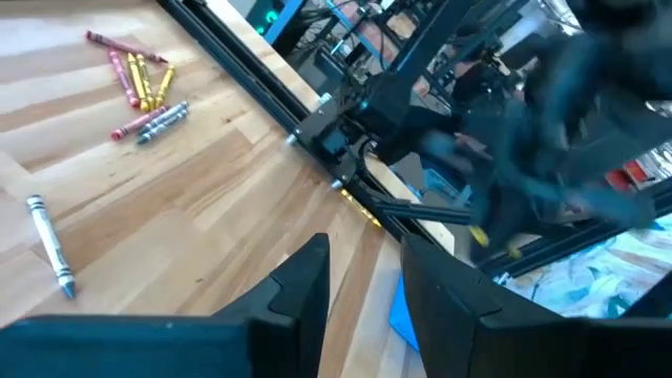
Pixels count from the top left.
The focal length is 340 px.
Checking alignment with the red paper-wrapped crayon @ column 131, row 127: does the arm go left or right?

That's left.

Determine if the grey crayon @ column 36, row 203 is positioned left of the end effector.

Yep

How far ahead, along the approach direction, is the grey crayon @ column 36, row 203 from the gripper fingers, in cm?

Still 15.5 cm.

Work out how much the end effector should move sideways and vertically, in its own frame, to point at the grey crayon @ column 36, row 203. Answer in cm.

It's 25.5 cm to the left and 4.6 cm down.

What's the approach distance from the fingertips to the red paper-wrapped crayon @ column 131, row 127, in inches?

Estimated 10.9 in.

